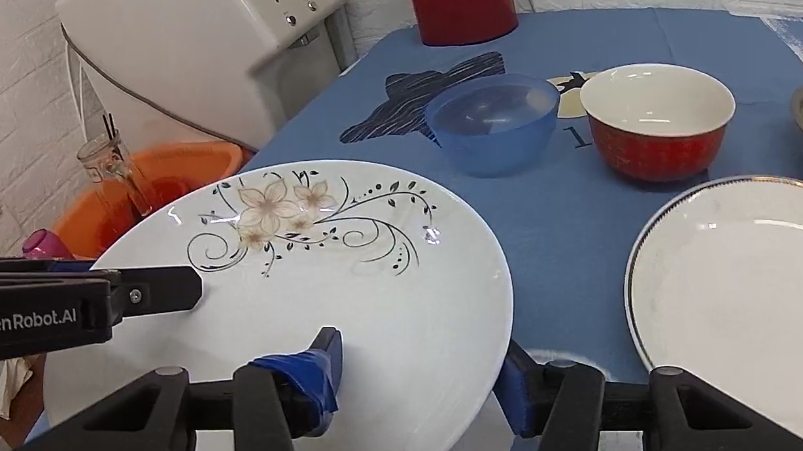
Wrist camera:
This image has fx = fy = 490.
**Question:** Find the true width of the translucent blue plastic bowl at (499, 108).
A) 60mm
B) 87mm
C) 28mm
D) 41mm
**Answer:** B) 87mm

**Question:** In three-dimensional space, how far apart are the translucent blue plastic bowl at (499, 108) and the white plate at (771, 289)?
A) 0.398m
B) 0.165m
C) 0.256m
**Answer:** C) 0.256m

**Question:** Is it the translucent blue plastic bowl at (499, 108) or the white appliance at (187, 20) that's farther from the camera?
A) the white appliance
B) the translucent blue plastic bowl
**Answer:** A) the white appliance

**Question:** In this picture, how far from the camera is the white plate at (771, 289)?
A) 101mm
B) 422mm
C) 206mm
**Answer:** C) 206mm

